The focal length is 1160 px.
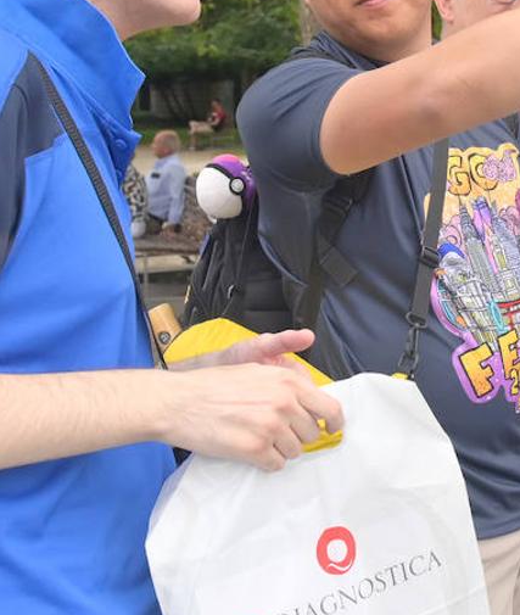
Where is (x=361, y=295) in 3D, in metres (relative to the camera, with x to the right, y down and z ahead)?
(0.19, -0.02, 2.14)

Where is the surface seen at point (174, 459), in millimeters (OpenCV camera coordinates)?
(-112, 199, 1531)

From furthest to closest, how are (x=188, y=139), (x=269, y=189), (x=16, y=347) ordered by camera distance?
(x=188, y=139)
(x=269, y=189)
(x=16, y=347)

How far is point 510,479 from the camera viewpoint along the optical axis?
7.38 feet

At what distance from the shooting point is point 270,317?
7.57ft

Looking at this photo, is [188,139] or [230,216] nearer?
[230,216]

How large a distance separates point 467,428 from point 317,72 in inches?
28.8

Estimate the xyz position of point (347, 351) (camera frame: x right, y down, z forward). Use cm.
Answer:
(16, 8, 214)

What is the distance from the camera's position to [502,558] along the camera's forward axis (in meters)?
2.25

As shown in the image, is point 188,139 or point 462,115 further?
point 188,139

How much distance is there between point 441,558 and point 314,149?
0.67 meters

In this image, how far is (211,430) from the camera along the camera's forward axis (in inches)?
49.0

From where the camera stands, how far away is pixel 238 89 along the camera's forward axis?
137 ft

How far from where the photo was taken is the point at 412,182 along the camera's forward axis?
7.02 feet

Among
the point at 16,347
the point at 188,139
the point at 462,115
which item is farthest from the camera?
the point at 188,139

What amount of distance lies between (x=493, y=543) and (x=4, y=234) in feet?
4.43

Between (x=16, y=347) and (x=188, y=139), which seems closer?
(x=16, y=347)

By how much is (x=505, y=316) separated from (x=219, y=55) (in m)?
35.3

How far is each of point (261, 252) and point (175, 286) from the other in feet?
33.9

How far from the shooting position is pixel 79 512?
130 cm

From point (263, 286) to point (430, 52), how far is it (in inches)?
34.9

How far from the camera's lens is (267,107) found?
1902 millimetres

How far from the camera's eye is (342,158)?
173 cm
